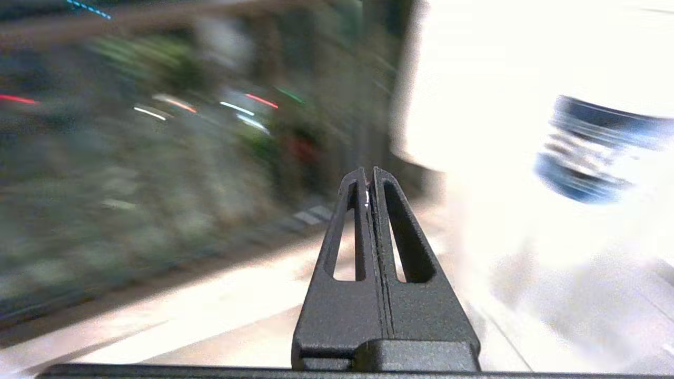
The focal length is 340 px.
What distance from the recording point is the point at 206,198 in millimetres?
1065

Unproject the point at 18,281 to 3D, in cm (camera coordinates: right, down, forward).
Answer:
(-94.6, 26.3, 102.1)

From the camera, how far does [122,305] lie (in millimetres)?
1194

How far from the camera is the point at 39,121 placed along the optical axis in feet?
2.561

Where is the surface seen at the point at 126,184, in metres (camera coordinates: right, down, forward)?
(-0.581, -0.025, 0.949)

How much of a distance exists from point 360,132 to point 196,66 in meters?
0.522

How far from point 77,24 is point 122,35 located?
0.077 metres

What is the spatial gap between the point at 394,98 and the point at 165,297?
1.041 m

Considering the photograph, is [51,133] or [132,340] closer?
[51,133]

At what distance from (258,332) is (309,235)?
401 millimetres

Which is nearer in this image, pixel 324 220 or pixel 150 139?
pixel 150 139

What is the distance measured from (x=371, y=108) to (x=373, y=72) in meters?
0.112

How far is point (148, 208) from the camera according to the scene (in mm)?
1019

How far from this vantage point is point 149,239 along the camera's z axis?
108.5 centimetres

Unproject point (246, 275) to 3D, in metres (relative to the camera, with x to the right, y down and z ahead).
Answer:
(-0.325, 0.297, 1.247)

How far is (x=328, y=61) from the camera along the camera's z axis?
36.70 inches

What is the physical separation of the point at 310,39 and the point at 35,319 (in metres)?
1.259

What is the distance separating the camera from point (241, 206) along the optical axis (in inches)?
44.43

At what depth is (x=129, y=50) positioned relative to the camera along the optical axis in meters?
0.750

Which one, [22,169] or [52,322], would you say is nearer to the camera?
[22,169]

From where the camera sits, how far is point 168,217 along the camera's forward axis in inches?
41.70
